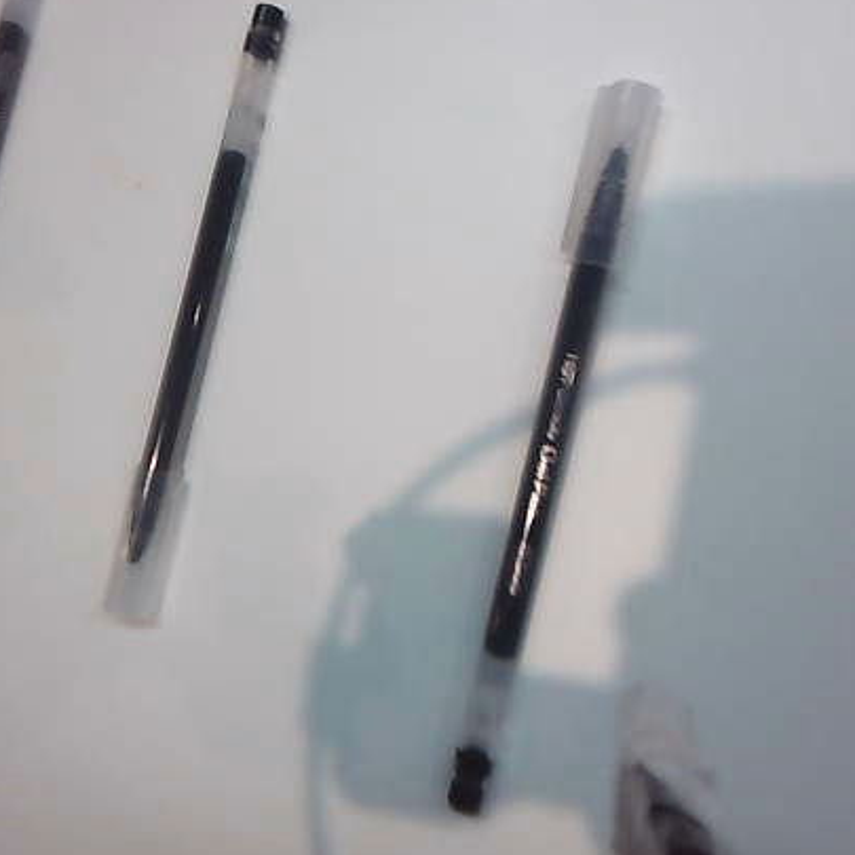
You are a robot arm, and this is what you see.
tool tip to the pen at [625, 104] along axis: 144 millimetres.
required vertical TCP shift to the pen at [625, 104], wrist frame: 30 millimetres up.
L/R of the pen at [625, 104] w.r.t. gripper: Right.
